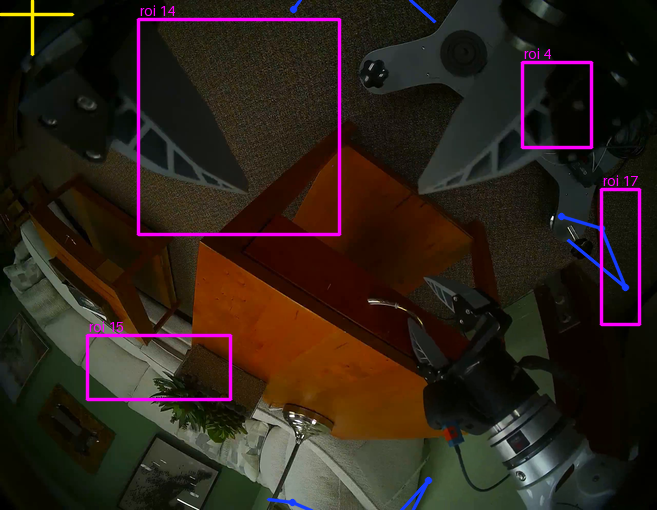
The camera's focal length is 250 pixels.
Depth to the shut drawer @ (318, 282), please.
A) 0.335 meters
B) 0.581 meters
A
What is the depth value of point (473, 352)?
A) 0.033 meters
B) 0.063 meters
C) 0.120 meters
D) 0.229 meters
D
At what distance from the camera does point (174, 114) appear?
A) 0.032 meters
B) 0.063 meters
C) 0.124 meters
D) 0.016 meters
B
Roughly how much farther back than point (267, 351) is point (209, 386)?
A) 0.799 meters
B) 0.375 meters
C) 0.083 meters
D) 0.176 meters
C
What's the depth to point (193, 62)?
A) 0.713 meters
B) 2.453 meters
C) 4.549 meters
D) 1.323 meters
A
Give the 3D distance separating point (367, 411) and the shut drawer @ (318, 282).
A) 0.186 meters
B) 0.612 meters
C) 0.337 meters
C
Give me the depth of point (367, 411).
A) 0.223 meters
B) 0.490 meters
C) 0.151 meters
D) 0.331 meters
B
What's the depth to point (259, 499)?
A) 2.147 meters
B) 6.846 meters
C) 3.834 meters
A
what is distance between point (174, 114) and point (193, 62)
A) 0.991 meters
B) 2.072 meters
A
